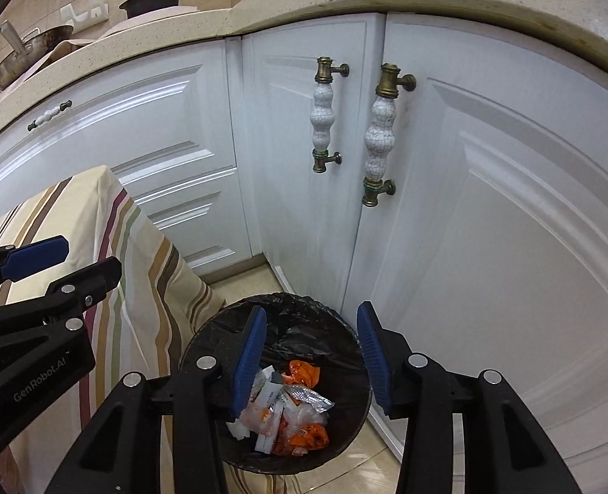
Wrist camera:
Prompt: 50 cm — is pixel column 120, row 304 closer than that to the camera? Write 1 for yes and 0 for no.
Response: 1

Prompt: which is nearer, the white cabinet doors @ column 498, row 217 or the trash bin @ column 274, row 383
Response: the white cabinet doors

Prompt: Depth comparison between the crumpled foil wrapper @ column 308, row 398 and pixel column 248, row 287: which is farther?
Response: pixel column 248, row 287

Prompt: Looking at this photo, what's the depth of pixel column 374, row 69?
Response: 16.9 cm

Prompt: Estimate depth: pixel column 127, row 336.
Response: 21.9 cm

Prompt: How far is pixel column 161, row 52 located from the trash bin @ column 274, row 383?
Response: 60.8 cm

